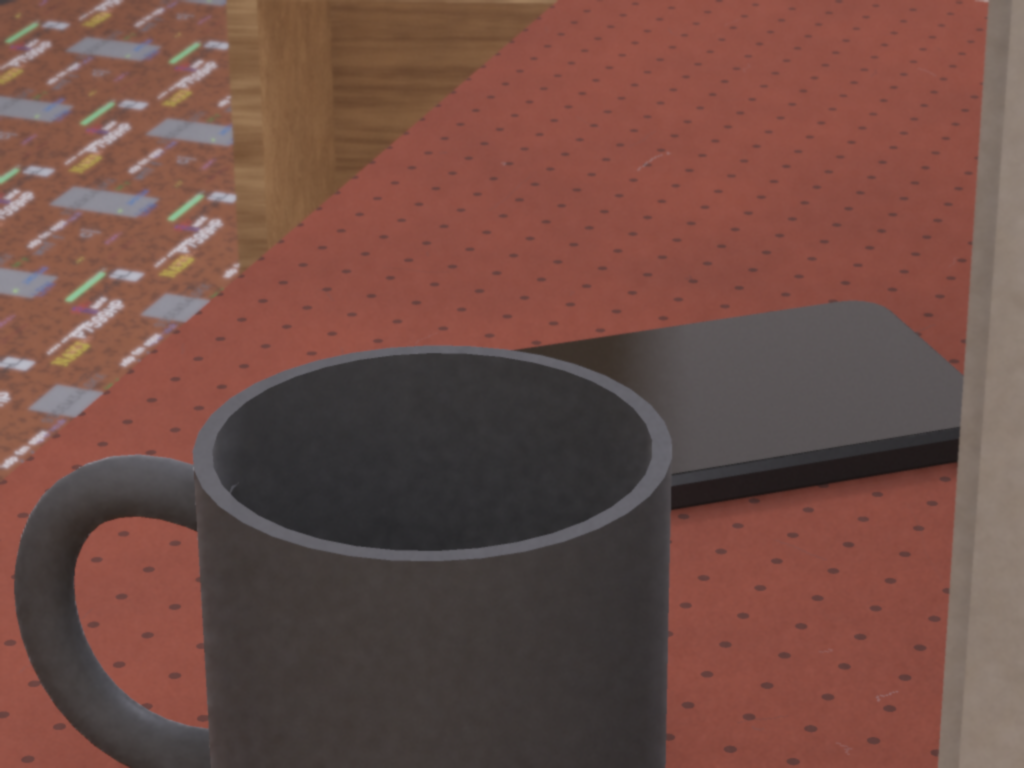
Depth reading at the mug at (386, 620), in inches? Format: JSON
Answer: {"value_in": 16.8}
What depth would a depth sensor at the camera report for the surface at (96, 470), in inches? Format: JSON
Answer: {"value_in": 18.7}
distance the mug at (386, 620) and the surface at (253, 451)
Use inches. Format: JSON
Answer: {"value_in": 2.3}
